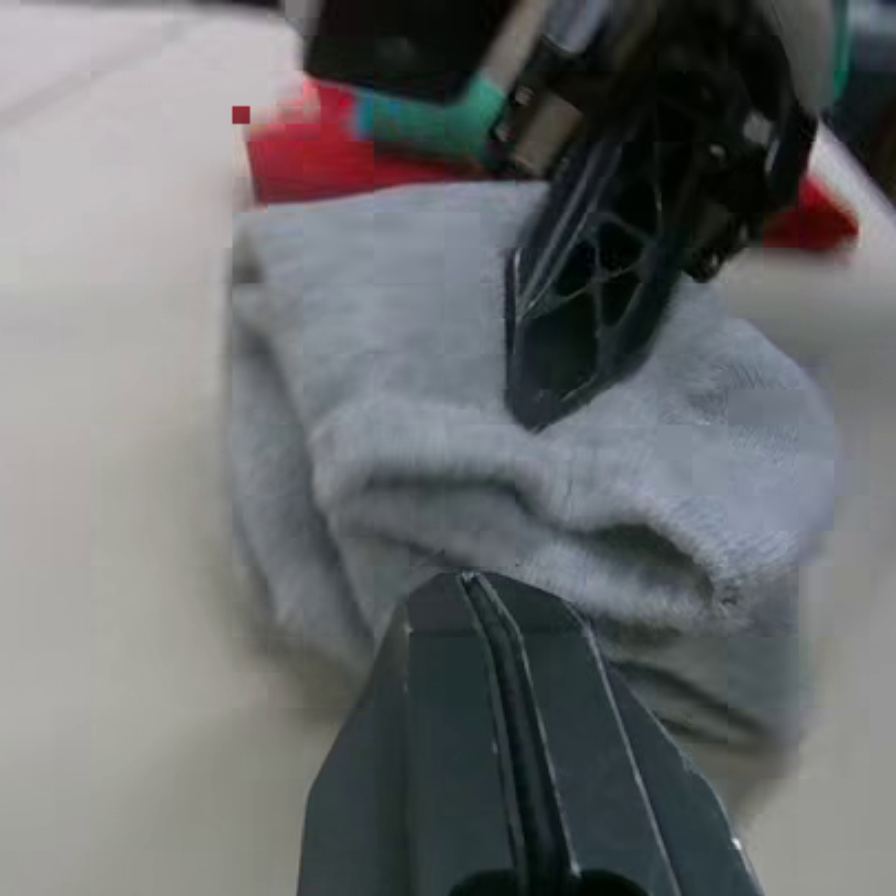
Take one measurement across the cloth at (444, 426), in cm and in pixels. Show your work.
Actual span ≈ 9.8 cm
Edges: (231, 384), (832, 503)
Span in pixels = √((832 − 231)² + (503 − 384)²) = 613 px
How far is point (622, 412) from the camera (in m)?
0.138
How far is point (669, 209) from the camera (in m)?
0.162
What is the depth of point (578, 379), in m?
0.143
